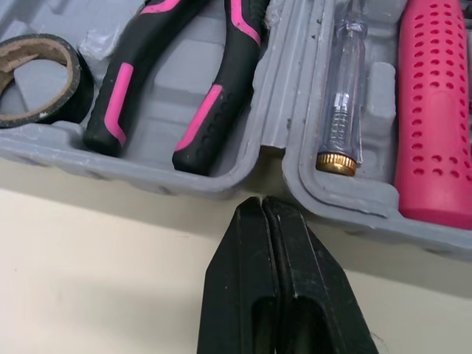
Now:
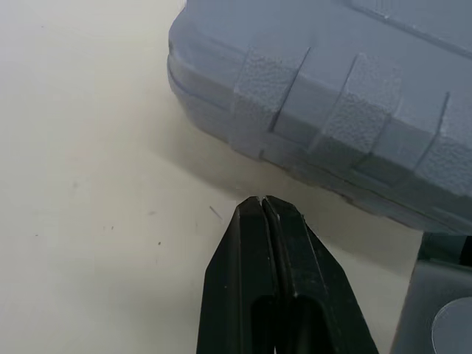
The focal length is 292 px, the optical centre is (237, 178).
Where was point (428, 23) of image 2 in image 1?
out of view
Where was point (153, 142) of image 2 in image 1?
hidden
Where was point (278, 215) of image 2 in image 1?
on the gripper
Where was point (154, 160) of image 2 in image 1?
hidden
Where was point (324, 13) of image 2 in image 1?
out of view
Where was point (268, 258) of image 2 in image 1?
on the gripper
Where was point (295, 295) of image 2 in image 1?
on the gripper
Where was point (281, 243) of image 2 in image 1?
on the gripper
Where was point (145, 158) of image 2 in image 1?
hidden
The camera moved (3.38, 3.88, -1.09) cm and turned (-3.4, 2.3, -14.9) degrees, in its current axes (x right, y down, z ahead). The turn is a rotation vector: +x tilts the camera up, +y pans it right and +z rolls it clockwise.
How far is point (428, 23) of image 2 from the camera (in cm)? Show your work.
Match in image 1: out of view, so can't triangulate
Estimated depth ≈ 6.8 cm
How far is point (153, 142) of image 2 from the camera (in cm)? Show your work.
Match in image 1: hidden, so can't triangulate
Estimated depth ≈ 10.5 cm
